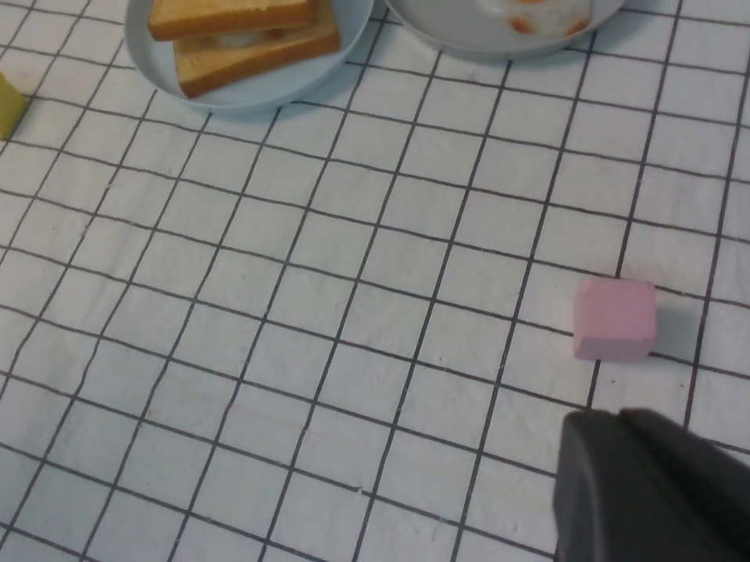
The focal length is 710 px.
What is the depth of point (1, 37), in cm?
57.7
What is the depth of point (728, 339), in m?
0.385
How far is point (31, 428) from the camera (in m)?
0.437
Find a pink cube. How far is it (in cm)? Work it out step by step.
Pixel: (616, 301)
Edges: (615, 279), (615, 361)
Span in pixels = 361 - 279 = 82 px
True span ≈ 4.5 cm
Depth = focal length × true span / span in pixels = 710 × 4.5 / 82 = 39.0 cm
